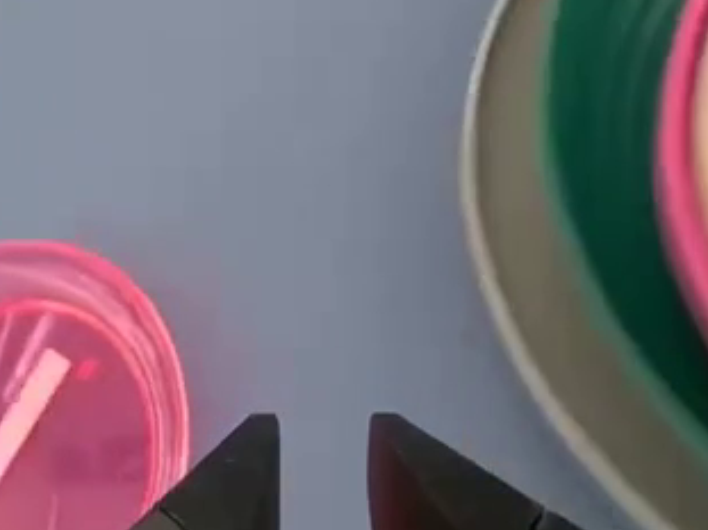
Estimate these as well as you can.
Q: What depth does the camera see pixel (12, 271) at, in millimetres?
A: Its depth is about 252 mm.
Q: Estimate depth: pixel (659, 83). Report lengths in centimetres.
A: Pixel (659, 83) sits about 18.0 cm away.
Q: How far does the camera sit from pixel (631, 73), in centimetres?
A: 18.5 cm from the camera.
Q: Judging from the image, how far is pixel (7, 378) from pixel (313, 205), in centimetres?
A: approx 11.9 cm
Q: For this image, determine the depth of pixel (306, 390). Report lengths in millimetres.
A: It's about 211 mm away.
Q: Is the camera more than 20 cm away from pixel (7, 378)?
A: Yes
